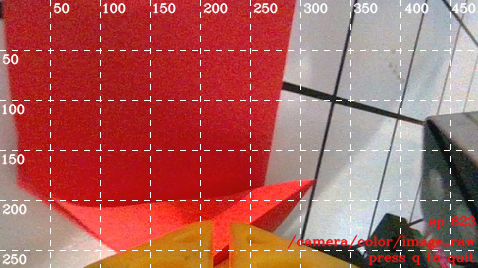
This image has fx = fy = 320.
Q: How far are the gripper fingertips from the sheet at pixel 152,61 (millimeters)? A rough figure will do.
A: It measures 56 mm.
